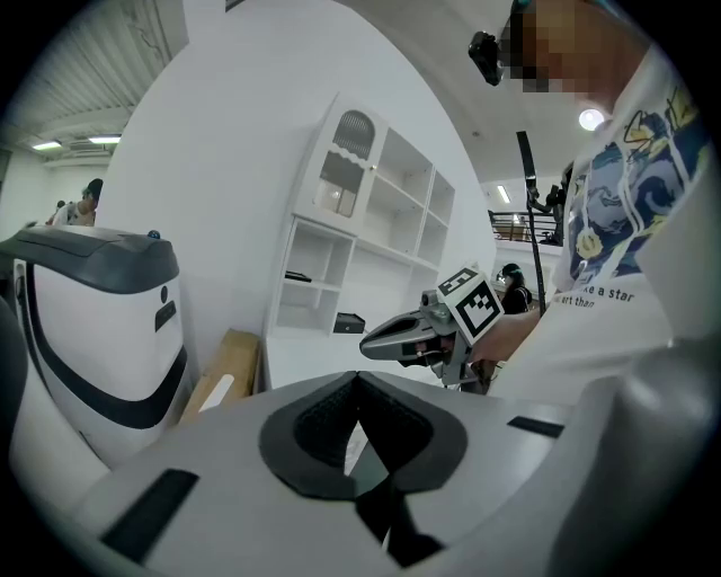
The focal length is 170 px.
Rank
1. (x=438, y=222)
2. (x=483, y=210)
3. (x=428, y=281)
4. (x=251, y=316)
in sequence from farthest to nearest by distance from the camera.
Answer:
(x=483, y=210) > (x=428, y=281) > (x=438, y=222) > (x=251, y=316)

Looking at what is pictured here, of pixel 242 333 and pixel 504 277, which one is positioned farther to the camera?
pixel 504 277

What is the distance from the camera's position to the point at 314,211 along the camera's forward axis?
61.9 cm

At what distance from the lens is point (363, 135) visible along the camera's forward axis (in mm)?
633

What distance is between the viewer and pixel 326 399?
0.074m

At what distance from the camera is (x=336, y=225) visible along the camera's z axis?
0.676 metres

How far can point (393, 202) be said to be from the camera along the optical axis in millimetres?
966

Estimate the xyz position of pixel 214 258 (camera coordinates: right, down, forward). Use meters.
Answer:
(-0.709, -0.146, 0.682)

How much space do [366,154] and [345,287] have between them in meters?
0.738

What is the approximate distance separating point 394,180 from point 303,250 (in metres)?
0.796

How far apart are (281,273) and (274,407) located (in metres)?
0.635

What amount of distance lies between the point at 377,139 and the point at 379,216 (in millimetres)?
468

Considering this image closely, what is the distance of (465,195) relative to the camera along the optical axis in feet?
5.103

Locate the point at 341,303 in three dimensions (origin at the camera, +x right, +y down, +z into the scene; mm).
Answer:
(-109, 98, 1071)

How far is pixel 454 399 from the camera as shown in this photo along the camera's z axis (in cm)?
6.6

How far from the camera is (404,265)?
4.211ft

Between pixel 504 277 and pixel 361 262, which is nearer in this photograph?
pixel 361 262

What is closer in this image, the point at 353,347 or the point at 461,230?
the point at 353,347

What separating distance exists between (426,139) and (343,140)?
1.047m

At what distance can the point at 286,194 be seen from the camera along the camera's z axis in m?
0.770

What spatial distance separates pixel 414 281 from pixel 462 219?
0.992m

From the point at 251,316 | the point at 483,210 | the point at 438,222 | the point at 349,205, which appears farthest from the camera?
the point at 483,210

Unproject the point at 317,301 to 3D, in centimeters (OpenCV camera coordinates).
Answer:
(-25.1, 7.9, 99.8)
